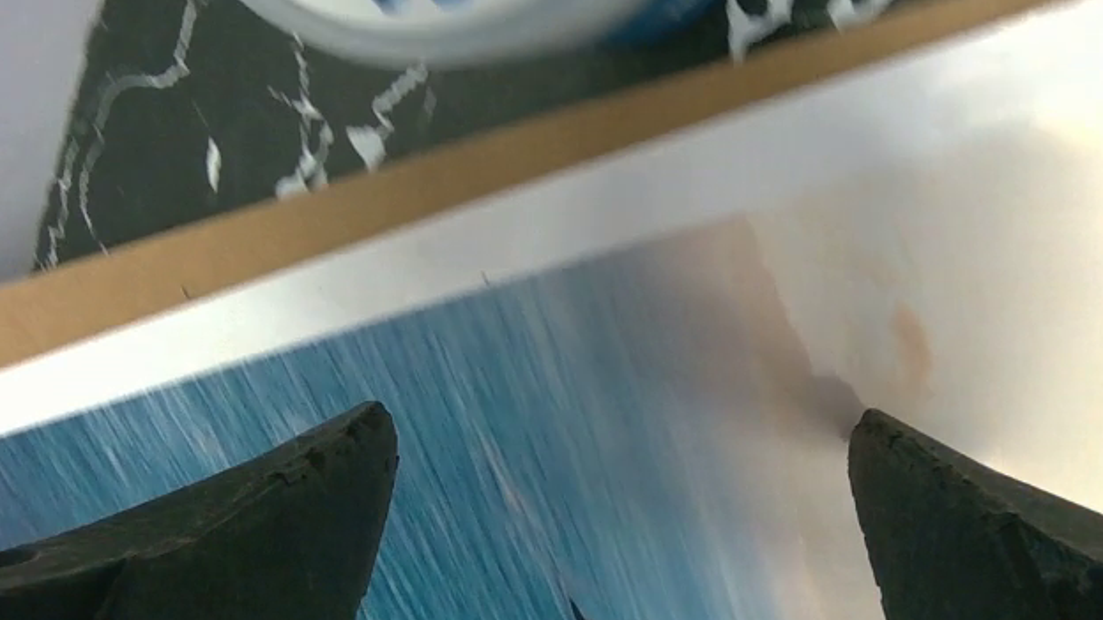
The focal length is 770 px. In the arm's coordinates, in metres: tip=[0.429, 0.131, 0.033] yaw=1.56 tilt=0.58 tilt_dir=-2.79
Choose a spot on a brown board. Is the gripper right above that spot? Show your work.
Brown board: at (430, 186)
Where the gripper would land: (637, 395)
Offset right in the image ≈ -0.043 m
Offset up in the image ≈ 0.043 m
Image right, in the arm's axes = (cos(yaw), sin(yaw)) = (cos(1.56), sin(1.56)) = (0.011, 1.000)
Image up, in the arm's axes = (-sin(yaw), cos(yaw)) = (-1.000, 0.011)
Move = offset right × image right + offset up × image up = -0.043 × (0.011, 1.000) + 0.043 × (-1.000, 0.011) = (-0.043, -0.043) m
Target = tip + move = (0.429, 0.131) + (-0.043, -0.043) = (0.386, 0.088) m
Length of the move = √((-0.043)² + (-0.043)²) = 0.061 m
Lined up (within 0.02 m)? 0.061 ≥ 0.02, so no
